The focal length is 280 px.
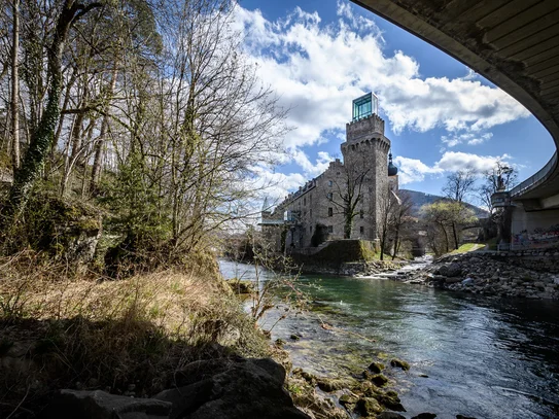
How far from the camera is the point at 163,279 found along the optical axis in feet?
16.0

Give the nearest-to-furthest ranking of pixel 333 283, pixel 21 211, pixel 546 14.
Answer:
pixel 546 14
pixel 21 211
pixel 333 283

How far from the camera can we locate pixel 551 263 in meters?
18.0

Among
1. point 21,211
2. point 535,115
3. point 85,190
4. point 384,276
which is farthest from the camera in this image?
point 384,276

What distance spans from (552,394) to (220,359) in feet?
17.8

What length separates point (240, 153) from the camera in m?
6.74

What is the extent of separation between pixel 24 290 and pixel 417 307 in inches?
471

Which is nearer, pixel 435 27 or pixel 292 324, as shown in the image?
pixel 435 27

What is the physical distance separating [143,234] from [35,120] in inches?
134

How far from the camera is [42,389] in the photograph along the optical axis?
2.37 metres

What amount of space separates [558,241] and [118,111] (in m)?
26.1

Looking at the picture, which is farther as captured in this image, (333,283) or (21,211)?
(333,283)

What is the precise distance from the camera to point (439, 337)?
7358 mm

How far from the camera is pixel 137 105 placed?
6.22m

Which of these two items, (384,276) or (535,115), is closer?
(535,115)

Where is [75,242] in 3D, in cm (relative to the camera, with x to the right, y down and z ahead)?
(-352, 57, 486)

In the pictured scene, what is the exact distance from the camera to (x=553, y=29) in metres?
3.40

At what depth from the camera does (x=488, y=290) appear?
15.2 metres

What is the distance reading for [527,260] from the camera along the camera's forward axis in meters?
19.5

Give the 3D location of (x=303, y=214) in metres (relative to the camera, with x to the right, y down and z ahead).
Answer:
(3.89, 0.84, 45.65)

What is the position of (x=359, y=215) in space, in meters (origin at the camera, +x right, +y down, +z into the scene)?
(10.80, 0.83, 37.46)

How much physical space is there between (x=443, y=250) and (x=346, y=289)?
1144 inches

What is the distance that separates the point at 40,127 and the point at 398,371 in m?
8.00
